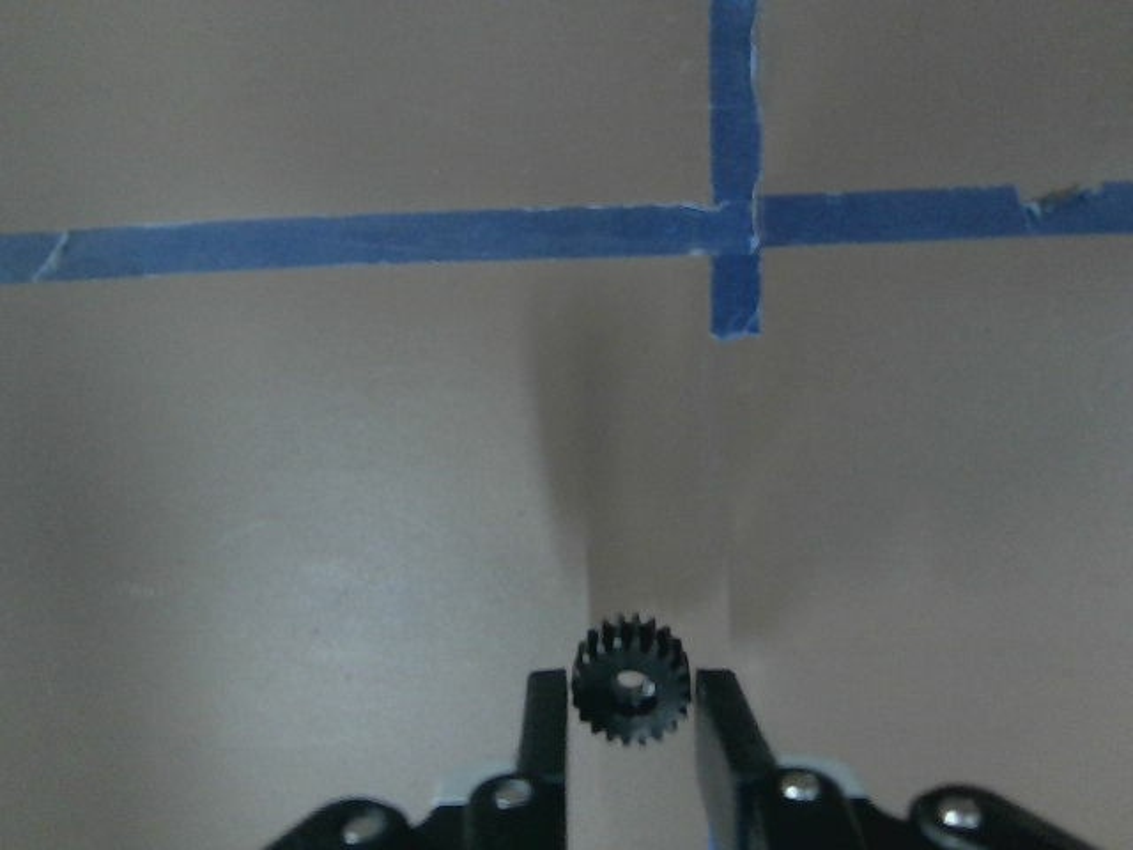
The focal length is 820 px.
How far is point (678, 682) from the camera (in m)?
0.155
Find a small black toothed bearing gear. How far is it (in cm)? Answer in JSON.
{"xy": [631, 682], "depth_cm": 16.3}
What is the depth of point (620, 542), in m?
0.175
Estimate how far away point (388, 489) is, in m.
0.175
